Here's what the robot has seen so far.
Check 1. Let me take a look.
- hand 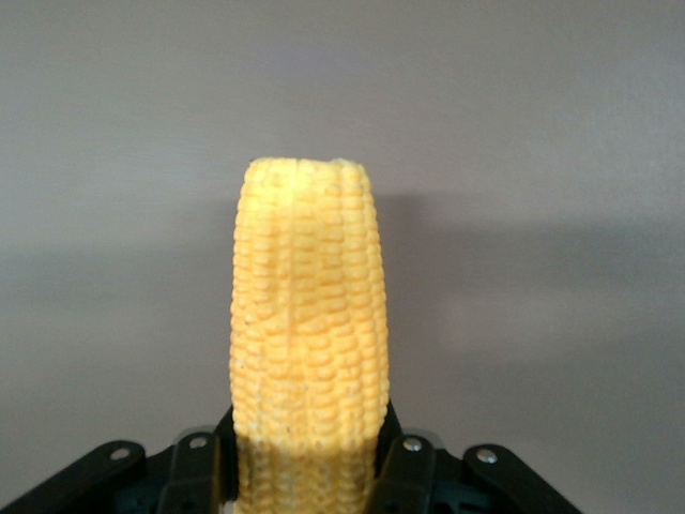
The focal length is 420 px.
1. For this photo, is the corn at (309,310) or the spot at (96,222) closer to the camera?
the corn at (309,310)
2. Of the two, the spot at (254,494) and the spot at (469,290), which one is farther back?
the spot at (469,290)
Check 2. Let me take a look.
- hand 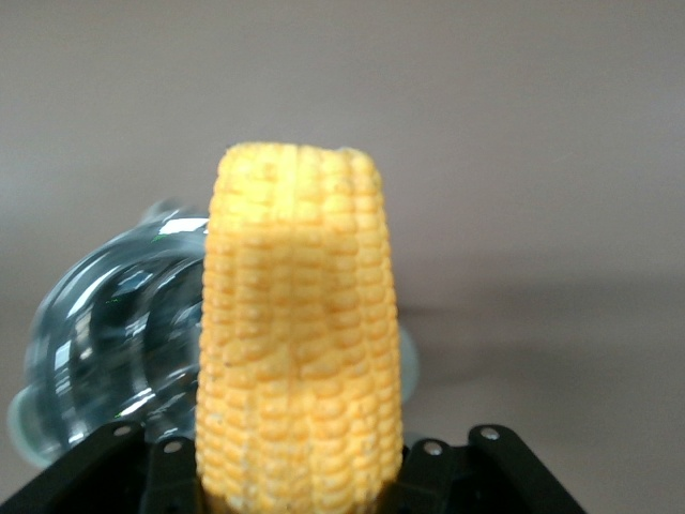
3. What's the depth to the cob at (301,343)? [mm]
96 millimetres
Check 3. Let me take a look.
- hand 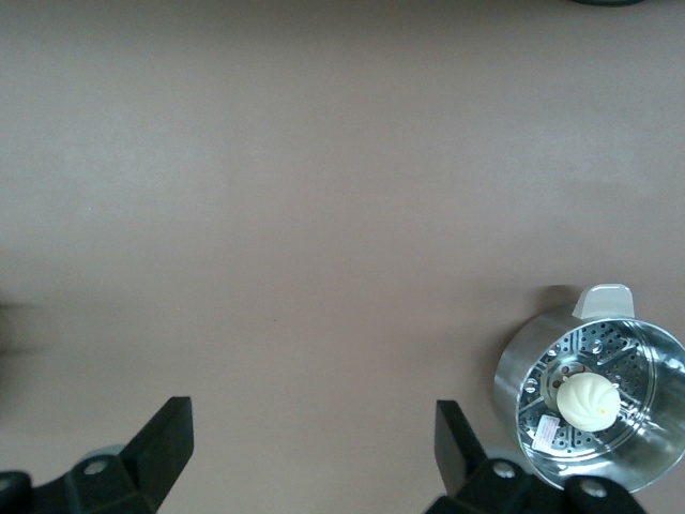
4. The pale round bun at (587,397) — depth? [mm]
555 millimetres
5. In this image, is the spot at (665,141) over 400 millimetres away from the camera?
yes
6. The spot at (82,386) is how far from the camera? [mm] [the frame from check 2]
242 millimetres
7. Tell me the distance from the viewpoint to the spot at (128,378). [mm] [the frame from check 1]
217 millimetres
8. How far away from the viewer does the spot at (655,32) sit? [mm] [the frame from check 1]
172 millimetres
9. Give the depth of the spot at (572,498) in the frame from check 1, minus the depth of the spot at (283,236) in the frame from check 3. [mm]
-349 millimetres
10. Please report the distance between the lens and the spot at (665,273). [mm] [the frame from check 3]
579 millimetres
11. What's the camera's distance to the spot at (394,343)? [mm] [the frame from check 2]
109 millimetres
